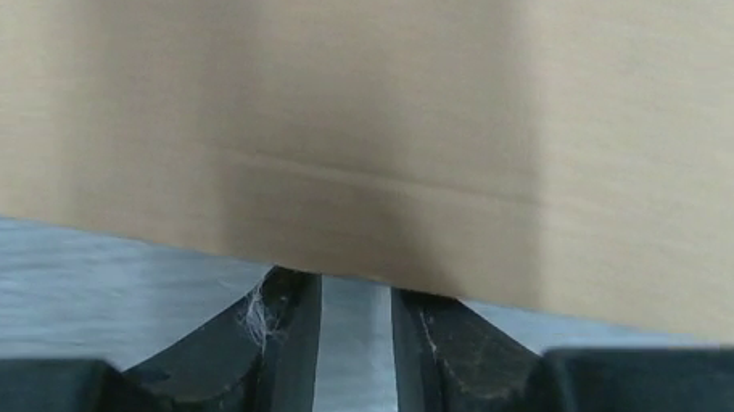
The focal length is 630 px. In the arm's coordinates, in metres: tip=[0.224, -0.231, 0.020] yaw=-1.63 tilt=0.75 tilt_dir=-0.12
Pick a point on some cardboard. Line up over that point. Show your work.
Cardboard: pixel (531, 50)
Going straight down, the gripper lands at: (350, 253)
Offset right in the picture ≈ 0.034 m
Offset up in the picture ≈ 0.046 m
Picture right, in the arm's axes = (cos(yaw), sin(yaw)) = (cos(-1.63), sin(-1.63)) = (-0.059, -0.998)
Picture up, in the arm's axes = (-sin(yaw), cos(yaw)) = (0.998, -0.059)
Move = offset right × picture right + offset up × picture up = 0.034 × (-0.059, -0.998) + 0.046 × (0.998, -0.059) = (0.044, -0.037) m
Goal = tip + move = (0.224, -0.231) + (0.044, -0.037) = (0.268, -0.268) m
Length of the move = √(0.044² + (-0.037)²) = 0.057 m
Lined up to begin with (within 0.02 m)? 0.057 ≥ 0.02, so no
